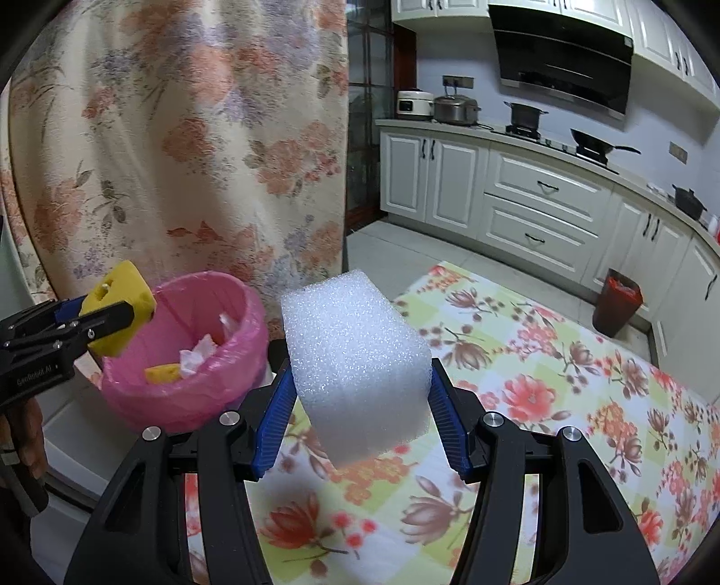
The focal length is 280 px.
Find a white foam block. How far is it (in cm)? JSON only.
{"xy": [361, 364], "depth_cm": 10.0}
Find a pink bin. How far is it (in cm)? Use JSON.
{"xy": [191, 303], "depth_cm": 39.8}
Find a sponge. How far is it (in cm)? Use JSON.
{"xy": [123, 283], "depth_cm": 14.5}
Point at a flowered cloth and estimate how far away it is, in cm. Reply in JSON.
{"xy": [388, 519], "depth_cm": 19.1}
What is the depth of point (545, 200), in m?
1.193
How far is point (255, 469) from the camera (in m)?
0.062
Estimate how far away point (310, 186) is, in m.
0.531
